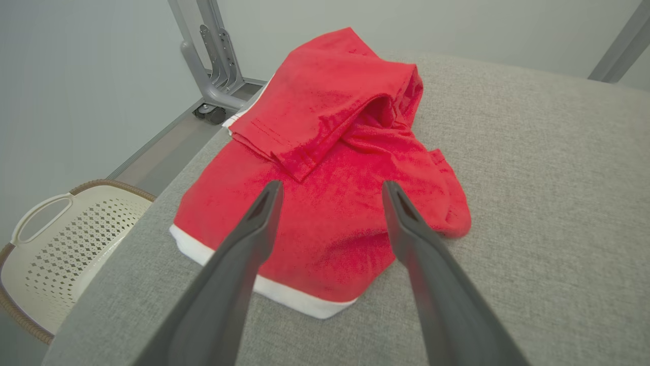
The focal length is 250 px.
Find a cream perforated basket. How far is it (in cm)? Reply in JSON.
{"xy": [51, 262], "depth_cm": 44.6}
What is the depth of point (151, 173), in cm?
72.5
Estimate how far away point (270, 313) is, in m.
0.139
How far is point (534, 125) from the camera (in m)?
0.214
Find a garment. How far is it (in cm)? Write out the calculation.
Pixel: (323, 138)
Edge pixels: (270, 297), (417, 75)
Apparent size = √((417 − 270)² + (297 − 75)²) = 266 px
Real size ≈ 17.8 cm
Depth = focal length × real size ÷ apparent size = 250 × 17.8 ÷ 266 = 16.7 cm
